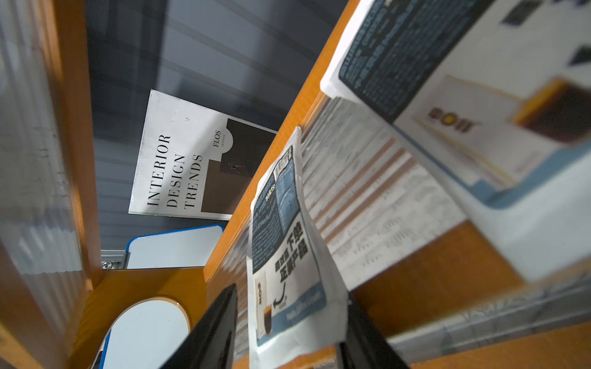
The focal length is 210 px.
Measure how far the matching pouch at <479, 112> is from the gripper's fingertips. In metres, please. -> Around 0.10 metres
